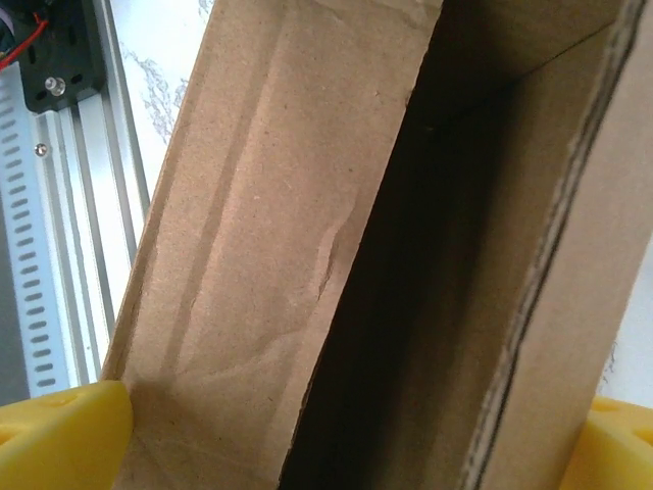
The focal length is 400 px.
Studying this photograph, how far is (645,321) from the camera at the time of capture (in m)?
0.198

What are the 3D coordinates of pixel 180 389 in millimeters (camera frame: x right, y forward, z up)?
(-33, 89, -31)

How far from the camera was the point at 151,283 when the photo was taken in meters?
0.088

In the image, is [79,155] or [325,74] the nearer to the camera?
[325,74]

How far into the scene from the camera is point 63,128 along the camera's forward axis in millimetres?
309

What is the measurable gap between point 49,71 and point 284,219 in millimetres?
327

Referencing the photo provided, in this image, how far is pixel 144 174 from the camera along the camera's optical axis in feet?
0.935

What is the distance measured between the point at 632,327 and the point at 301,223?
0.200m

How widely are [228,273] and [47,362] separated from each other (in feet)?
0.977

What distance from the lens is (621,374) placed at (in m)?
0.199

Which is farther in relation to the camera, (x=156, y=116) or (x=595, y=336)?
(x=156, y=116)

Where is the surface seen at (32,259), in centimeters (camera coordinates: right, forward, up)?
(-23.0, 31.0, -0.9)

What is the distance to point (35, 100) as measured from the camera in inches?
12.16

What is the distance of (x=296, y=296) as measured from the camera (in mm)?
86

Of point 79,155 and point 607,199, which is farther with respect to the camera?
point 79,155

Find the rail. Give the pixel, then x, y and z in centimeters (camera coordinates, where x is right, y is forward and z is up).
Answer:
(71,204), at (-19.3, 30.2, 3.3)

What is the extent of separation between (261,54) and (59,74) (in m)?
0.304

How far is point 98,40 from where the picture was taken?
301 millimetres
